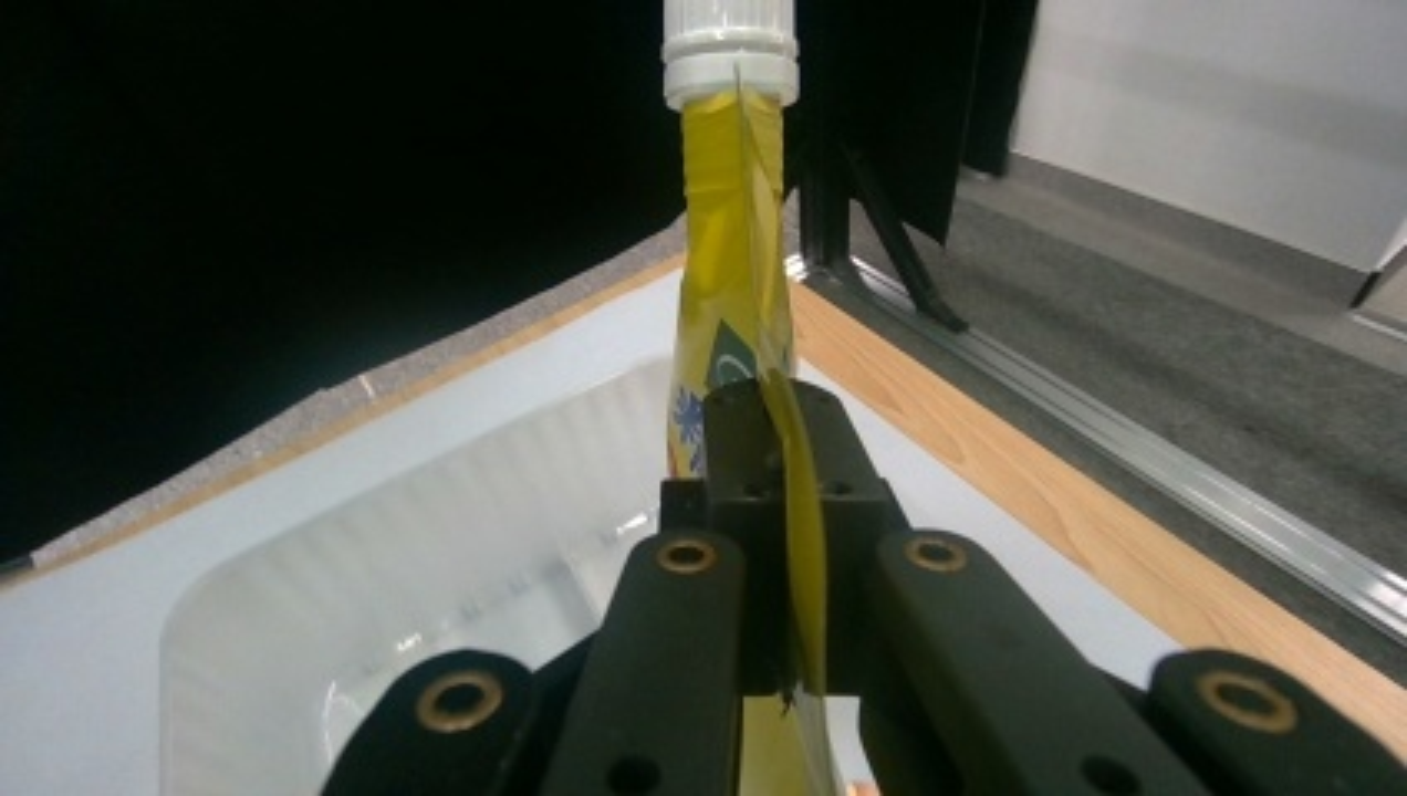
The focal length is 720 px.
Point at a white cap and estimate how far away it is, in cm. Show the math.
Location: (731, 48)
Opposite edges: (662, 56), (798, 56)
Size in the image = 798 - 662 = 136 px
Actual size ~ 2.2 cm
Depth = focal length * actual size / size in the image = 720 * 2.2 / 136 = 11.6 cm
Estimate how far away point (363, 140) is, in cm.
109.6
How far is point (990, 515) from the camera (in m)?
0.35
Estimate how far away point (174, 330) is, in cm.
108.5
